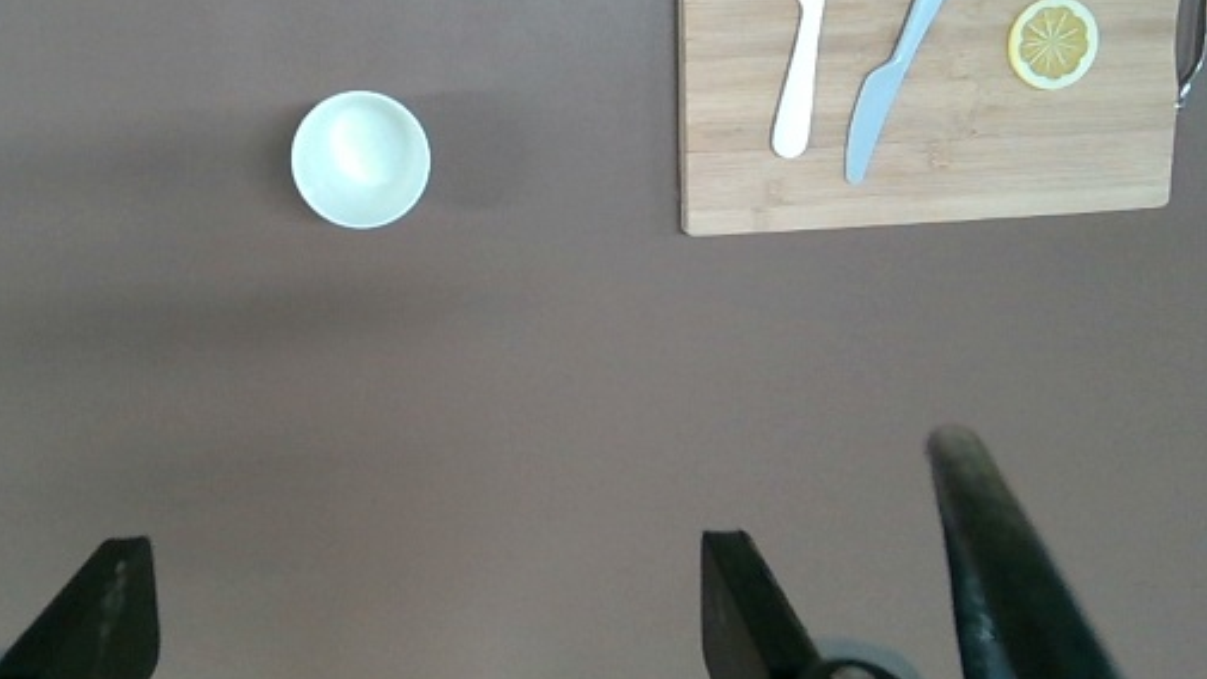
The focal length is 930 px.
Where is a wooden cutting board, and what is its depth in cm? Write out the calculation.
Pixel: (978, 144)
Edge pixels: (679, 43), (1175, 27)
Size in pixels = √((1175 − 679)² + (43 − 27)²) = 496 px
Physical size ≈ 32.7 cm
Distance = focal length × physical size / size in pixels = 930 × 32.7 / 496 = 61.3 cm
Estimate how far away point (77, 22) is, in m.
0.567
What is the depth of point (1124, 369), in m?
0.645
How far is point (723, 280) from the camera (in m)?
0.618
